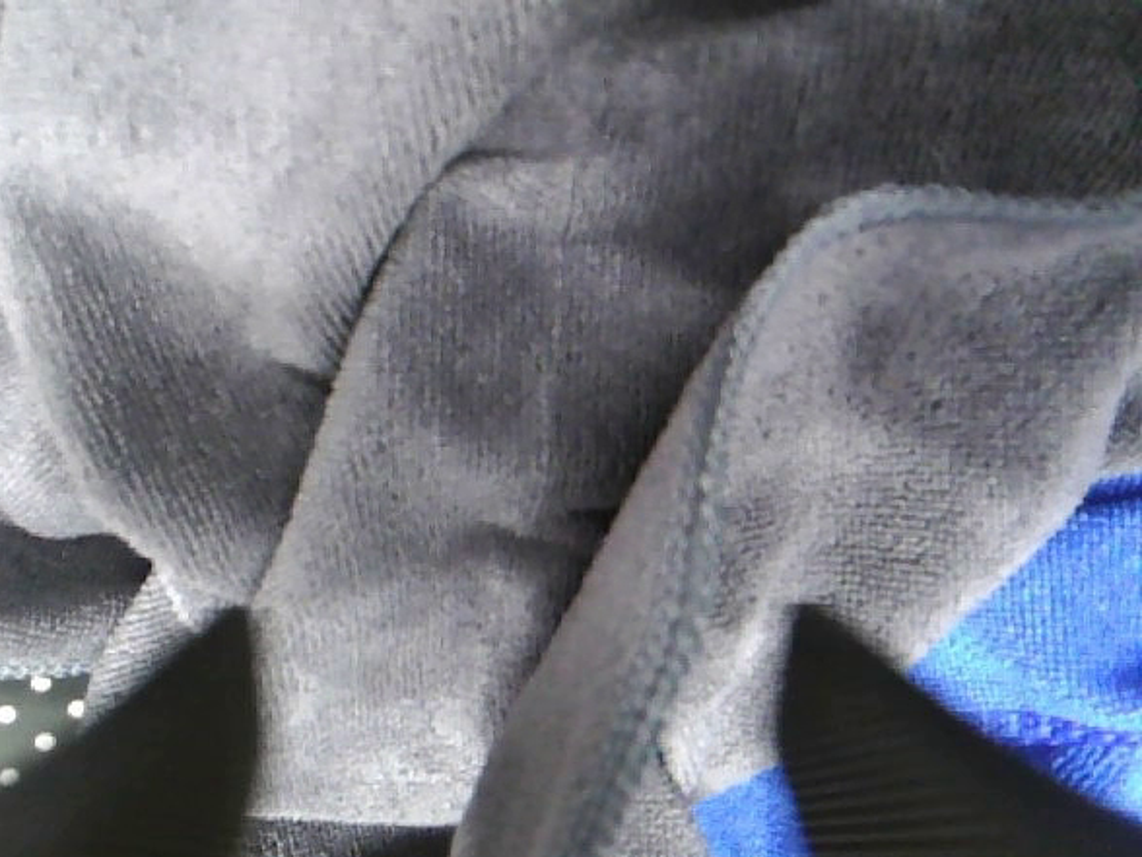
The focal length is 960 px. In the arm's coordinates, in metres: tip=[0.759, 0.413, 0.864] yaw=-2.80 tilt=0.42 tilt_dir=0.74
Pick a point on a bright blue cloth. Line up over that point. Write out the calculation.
Bright blue cloth: at (1040, 665)
Going straight down, the gripper lands at: (571, 576)
Error right in the image ≈ 0.066 m
Error up in the image ≈ -0.014 m
Image right, in the arm's axes = (cos(yaw), sin(yaw)) = (cos(-2.80), sin(-2.80)) = (-0.942, -0.335)
Image up, in the arm's axes = (-sin(yaw), cos(yaw)) = (0.335, -0.942)
Move = error right × image right + error up × image up = 0.066 × (-0.942, -0.335) + (-0.014) × (0.335, -0.942) = (-0.067, -0.009) m
Goal = tip + move = (0.759, 0.413) + (-0.067, -0.009) = (0.692, 0.404) m
Length of the move = √((-0.067)² + (-0.009)²) = 0.068 m
Already lined up (within 0.02 m)? 0.068 ≥ 0.02, so no
